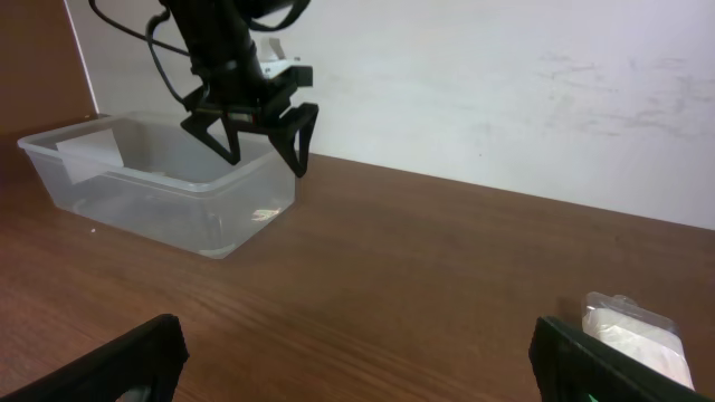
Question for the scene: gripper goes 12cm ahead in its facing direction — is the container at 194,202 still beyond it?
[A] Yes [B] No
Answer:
A
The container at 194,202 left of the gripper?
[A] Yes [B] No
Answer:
A
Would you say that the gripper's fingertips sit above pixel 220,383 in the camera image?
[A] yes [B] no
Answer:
A
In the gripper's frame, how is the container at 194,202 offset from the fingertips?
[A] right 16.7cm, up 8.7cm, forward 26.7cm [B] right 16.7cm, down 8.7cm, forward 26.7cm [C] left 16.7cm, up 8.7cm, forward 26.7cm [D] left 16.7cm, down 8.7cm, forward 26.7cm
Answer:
D
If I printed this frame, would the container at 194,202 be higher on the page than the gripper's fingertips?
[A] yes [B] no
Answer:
A
